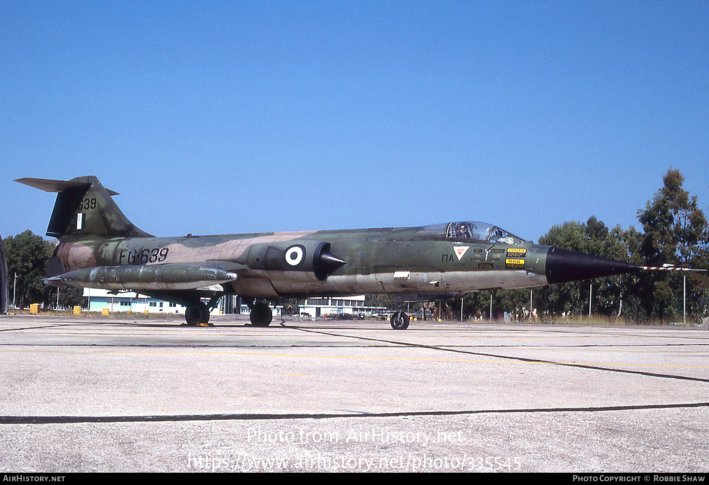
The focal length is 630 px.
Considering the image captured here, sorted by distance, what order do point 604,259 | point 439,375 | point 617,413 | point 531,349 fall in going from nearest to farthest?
point 617,413 < point 439,375 < point 531,349 < point 604,259

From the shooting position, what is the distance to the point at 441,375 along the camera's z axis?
19.4 ft

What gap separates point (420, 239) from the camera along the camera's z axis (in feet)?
58.2

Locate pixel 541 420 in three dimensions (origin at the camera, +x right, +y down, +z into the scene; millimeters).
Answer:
(1102, 1049, 3701)

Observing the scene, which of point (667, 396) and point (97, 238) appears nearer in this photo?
point (667, 396)

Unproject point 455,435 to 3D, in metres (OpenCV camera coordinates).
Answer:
(0.53, 1.02, 3.31)

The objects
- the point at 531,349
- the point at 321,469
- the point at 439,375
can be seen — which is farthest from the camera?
the point at 531,349

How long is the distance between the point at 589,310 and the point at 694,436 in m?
50.5

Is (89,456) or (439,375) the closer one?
(89,456)

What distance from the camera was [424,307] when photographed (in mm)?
60781

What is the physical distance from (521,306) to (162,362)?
217ft

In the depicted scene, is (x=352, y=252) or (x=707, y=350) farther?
(x=352, y=252)

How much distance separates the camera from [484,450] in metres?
3.01

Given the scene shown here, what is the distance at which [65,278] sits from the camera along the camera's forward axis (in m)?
21.3

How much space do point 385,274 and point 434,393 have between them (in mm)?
13138

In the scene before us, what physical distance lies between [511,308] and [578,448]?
7284 cm

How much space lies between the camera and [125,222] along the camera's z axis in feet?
78.7

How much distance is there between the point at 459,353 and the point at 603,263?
8748 millimetres

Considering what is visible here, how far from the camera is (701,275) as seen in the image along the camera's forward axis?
1708 inches

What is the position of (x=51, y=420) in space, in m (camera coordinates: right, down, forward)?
(-1.71, 1.00, 3.55)

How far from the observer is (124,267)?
20.4 metres

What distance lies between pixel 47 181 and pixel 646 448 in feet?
79.0

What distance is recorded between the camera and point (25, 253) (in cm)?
7938
